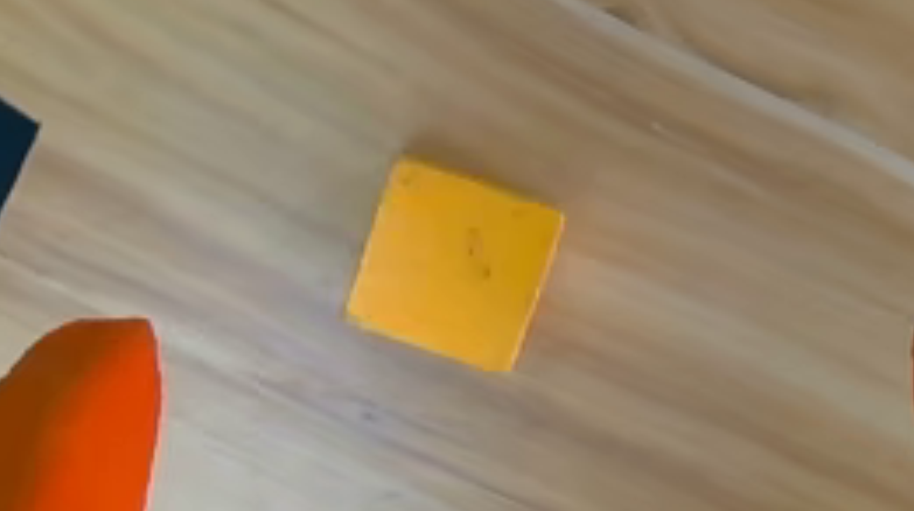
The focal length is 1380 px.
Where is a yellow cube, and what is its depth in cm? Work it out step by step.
Position in the image: (457, 260)
Opposite edges: (426, 349), (482, 183)
Size in pixels = √((482 − 426)² + (349 − 183)²) = 175 px
Physical size ≈ 3.9 cm
Depth = focal length × physical size ÷ size in pixels = 1380 × 3.9 ÷ 175 = 30.8 cm
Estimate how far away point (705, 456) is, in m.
0.355
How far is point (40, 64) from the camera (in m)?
0.338
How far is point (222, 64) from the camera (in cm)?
33.9
